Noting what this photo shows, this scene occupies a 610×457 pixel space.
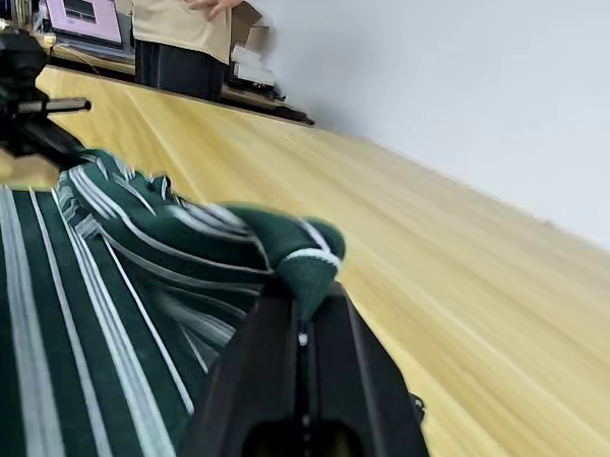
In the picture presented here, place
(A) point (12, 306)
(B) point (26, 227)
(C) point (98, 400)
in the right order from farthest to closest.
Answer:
(B) point (26, 227) > (A) point (12, 306) > (C) point (98, 400)

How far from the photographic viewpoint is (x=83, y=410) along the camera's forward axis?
126 millimetres

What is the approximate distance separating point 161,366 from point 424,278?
0.258 meters

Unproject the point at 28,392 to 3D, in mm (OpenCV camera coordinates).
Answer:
(-124, 74, 133)

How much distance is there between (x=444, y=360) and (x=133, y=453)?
198 mm

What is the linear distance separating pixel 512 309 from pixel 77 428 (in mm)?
356

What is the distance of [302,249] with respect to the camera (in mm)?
75

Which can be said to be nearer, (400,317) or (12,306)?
(12,306)

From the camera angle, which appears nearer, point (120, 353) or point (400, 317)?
point (120, 353)

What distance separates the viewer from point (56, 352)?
0.487ft

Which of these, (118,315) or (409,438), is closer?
(409,438)

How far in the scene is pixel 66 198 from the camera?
0.244 metres

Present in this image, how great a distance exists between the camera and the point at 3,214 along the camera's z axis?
0.228 metres

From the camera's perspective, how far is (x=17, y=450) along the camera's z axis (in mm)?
115

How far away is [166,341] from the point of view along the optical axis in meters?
0.158

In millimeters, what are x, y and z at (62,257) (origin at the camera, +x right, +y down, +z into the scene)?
(-161, 19, 205)

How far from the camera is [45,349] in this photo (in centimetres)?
15.0

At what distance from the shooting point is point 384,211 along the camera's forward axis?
46.5 centimetres

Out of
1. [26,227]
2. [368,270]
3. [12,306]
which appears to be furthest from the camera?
[368,270]

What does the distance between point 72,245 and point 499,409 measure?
306 mm

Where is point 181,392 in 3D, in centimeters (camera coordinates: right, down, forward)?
(-5.8, 7.7, 14.1)

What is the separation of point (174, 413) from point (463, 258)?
36.5 centimetres

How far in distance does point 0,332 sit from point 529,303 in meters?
0.434
